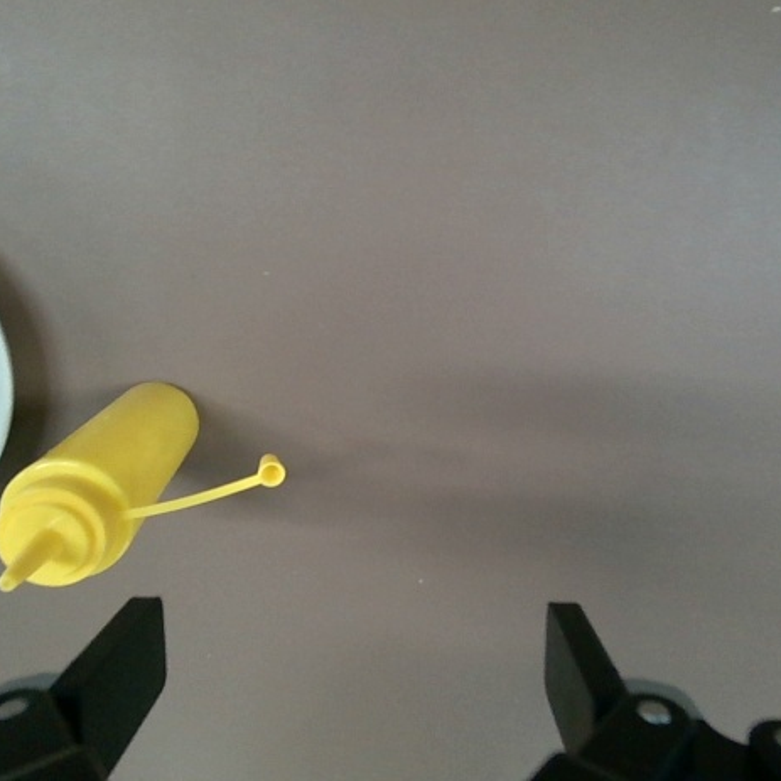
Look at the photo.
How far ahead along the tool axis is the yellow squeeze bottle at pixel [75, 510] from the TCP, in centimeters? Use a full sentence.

The fingertips would draw even with the yellow squeeze bottle at pixel [75, 510] after a forward move of 6.5 centimeters.

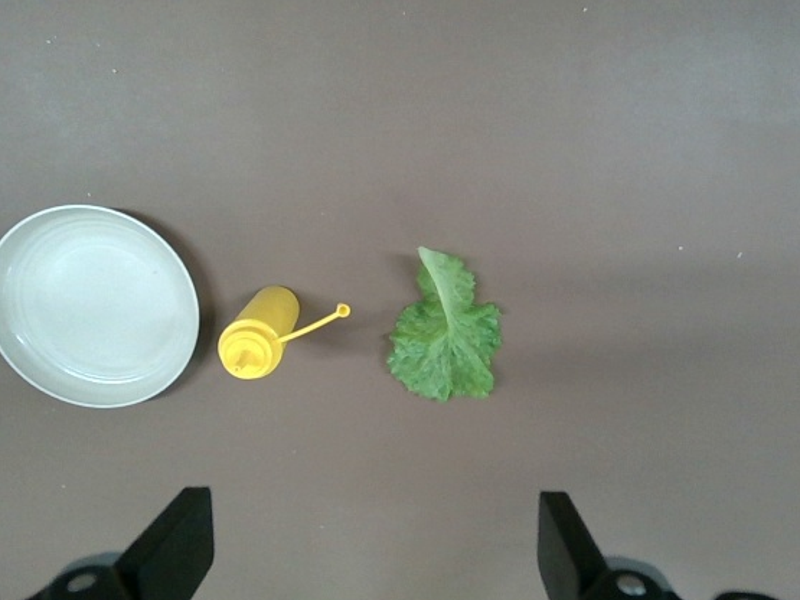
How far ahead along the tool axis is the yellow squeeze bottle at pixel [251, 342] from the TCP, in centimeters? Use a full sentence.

The fingertips would draw even with the yellow squeeze bottle at pixel [251, 342] after a forward move of 25.0 centimeters.

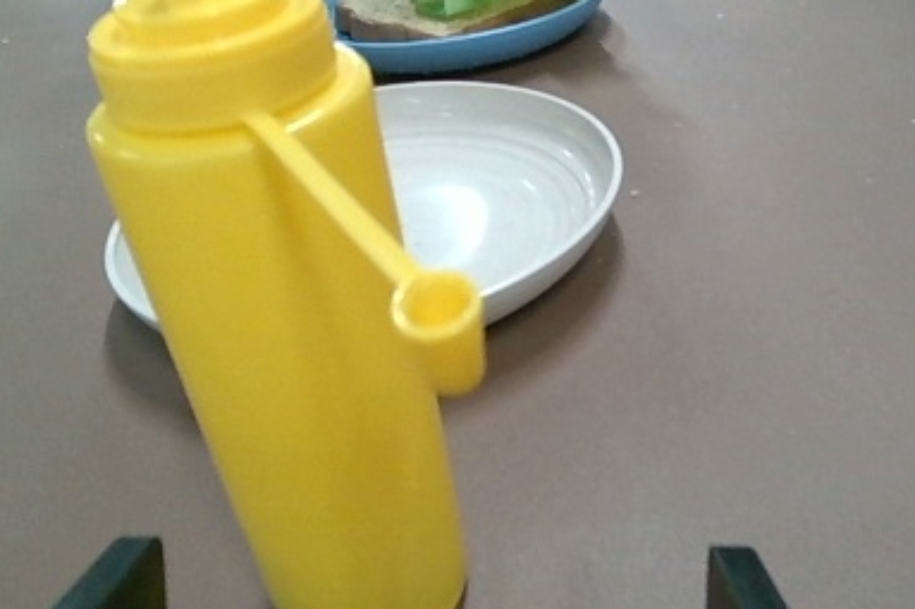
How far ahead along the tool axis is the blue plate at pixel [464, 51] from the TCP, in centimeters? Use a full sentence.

The fingertips would draw even with the blue plate at pixel [464, 51] after a forward move of 35.0 centimeters.

